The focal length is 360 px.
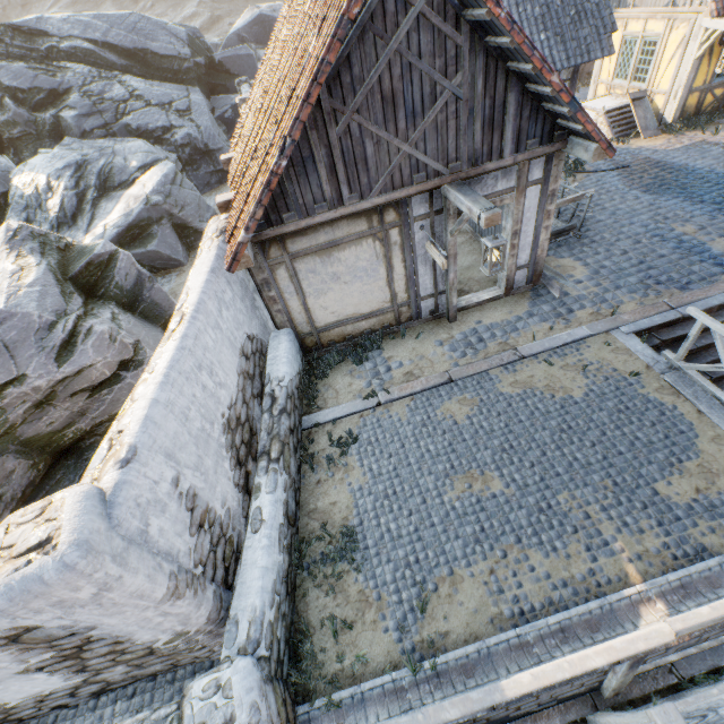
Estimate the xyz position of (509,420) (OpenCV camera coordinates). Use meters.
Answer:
(2.49, 0.98, 6.11)

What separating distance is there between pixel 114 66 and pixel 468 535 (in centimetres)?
2494

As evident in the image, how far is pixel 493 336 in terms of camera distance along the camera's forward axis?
7.48m

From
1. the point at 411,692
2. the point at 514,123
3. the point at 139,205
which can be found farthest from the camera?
the point at 139,205

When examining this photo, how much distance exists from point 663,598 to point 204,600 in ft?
16.7

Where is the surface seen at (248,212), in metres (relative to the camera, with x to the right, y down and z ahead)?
(-1.59, -2.10, 5.08)

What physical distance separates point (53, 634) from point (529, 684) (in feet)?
12.9

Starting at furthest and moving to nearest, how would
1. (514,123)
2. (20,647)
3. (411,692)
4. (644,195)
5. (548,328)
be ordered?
1. (644,195)
2. (548,328)
3. (514,123)
4. (411,692)
5. (20,647)

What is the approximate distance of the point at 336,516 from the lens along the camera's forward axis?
5547 millimetres

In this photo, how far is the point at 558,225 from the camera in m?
9.55

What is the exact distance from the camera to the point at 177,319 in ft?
15.6

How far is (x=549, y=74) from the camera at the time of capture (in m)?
4.59

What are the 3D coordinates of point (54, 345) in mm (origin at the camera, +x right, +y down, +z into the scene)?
(-5150, -275, 6070)

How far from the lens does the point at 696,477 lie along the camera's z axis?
497 cm

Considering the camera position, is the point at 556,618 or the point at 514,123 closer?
the point at 556,618

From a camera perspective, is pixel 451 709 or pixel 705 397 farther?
pixel 705 397

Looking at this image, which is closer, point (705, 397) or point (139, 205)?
point (705, 397)

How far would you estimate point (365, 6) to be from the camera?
425 centimetres

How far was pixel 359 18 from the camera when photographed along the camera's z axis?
4297 millimetres

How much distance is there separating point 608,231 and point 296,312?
8.16 m

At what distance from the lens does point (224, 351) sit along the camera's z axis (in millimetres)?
5336

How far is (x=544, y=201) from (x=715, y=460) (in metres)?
4.99

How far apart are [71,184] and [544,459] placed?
53.2 feet
